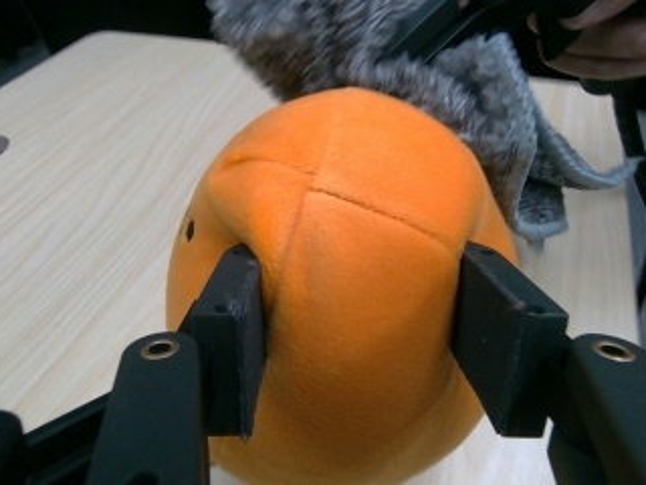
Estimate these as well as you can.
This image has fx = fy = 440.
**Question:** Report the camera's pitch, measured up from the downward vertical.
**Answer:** about 42°

